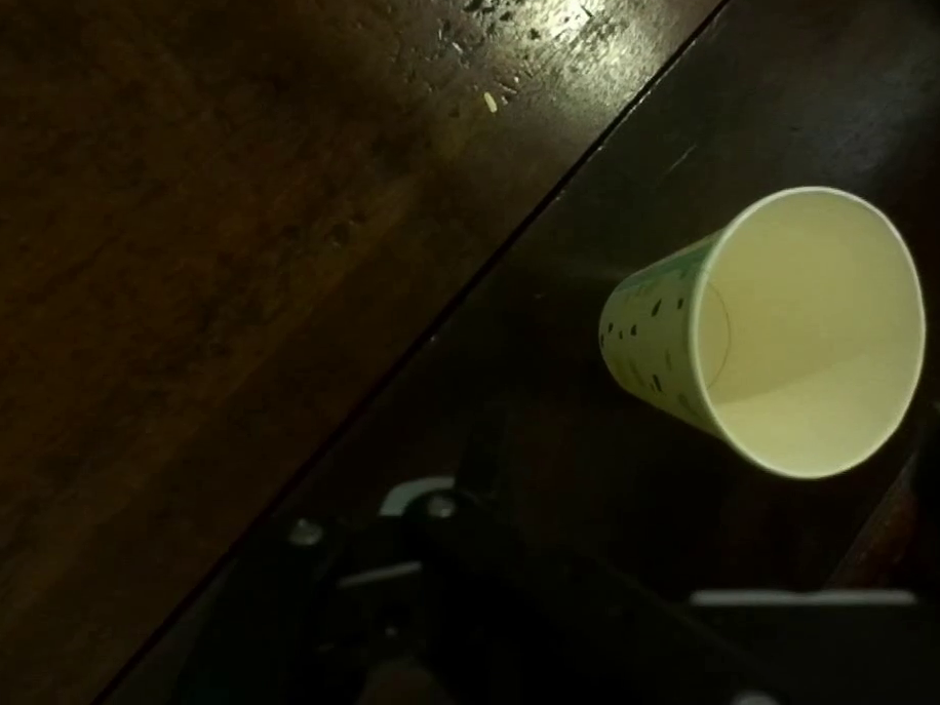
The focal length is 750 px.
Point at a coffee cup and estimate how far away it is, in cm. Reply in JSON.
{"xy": [814, 326], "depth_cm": 28.6}
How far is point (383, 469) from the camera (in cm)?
29.9
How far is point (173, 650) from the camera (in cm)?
27.7
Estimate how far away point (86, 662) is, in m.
0.270
